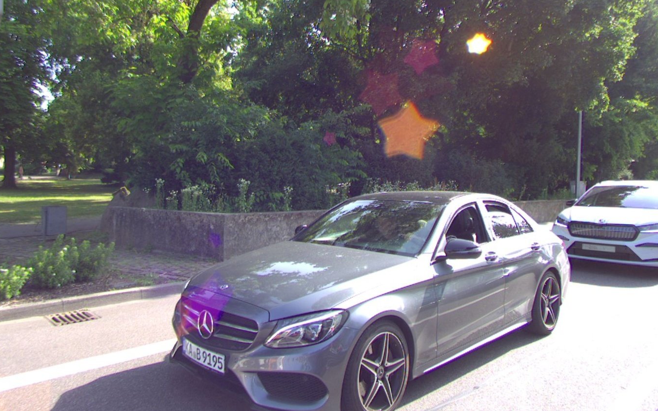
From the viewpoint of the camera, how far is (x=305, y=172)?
433 inches

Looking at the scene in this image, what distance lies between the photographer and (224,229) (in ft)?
27.1

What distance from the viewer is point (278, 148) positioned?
417 inches

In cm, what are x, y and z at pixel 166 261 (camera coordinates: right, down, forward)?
(-270, 89, 780)

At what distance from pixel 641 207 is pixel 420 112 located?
693 centimetres

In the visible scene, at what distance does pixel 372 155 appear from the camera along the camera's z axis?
1438 centimetres

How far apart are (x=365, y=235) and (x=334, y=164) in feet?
25.9

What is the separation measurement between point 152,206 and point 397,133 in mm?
9604

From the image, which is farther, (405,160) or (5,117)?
(5,117)

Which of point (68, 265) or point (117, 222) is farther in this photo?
point (117, 222)

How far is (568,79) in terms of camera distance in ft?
57.9

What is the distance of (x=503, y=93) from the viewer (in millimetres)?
26462

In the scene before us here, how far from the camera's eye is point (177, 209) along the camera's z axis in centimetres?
860

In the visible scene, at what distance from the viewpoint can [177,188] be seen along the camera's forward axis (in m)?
9.77

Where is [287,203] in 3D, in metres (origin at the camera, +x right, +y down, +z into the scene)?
(-0.95, -0.04, 10.89)

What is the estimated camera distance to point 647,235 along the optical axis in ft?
28.3

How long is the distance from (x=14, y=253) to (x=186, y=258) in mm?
2982

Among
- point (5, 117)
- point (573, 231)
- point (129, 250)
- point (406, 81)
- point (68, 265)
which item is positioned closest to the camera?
point (68, 265)

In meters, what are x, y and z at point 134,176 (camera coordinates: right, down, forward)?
(-4.26, -0.60, 10.14)

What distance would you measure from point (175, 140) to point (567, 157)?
792 inches

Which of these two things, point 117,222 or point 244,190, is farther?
point 244,190

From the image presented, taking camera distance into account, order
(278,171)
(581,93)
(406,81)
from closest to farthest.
(278,171) < (406,81) < (581,93)

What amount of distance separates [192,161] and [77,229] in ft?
11.2
